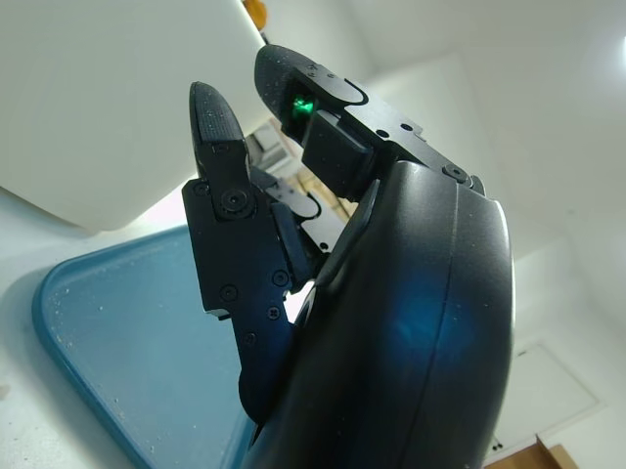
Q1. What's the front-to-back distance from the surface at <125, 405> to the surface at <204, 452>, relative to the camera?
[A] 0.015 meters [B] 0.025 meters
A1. B

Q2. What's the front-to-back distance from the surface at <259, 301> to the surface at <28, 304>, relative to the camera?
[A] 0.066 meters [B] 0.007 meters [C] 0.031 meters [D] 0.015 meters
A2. A

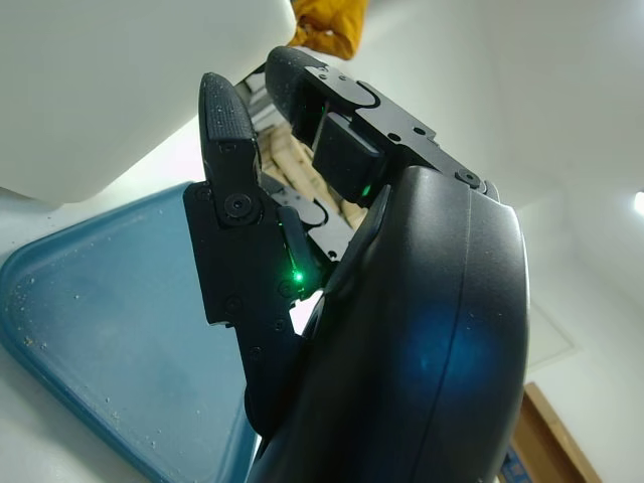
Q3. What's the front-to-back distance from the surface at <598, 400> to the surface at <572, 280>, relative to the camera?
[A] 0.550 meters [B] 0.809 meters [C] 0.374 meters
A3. C

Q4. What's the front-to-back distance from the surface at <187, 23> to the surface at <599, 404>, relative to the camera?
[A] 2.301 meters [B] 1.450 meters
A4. A

